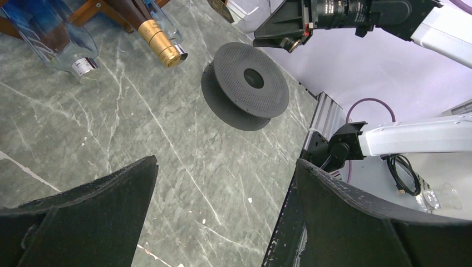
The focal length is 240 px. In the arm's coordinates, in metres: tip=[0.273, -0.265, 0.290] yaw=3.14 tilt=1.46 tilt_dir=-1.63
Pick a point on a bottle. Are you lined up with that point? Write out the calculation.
Bottle: at (61, 41)
Going straight down, the gripper lands at: (141, 232)
Error right in the image ~ -0.172 m
Error up in the image ~ 0.215 m
Image right, in the arm's axes = (cos(yaw), sin(yaw)) = (cos(3.14), sin(3.14)) = (-1.000, 0.002)
Image up, in the arm's axes = (-sin(yaw), cos(yaw)) = (-0.002, -1.000)
Move = error right * image right + error up * image up = -0.172 * (-1.000, 0.002) + 0.215 * (-0.002, -1.000) = (0.172, -0.215) m
Target = tip + move = (0.273, -0.265) + (0.172, -0.215) = (0.445, -0.480) m
Length of the move = sqrt(0.172**2 + (-0.215)**2) = 0.275 m
Lined up (within 0.02 m)? 0.275 >= 0.02, so no
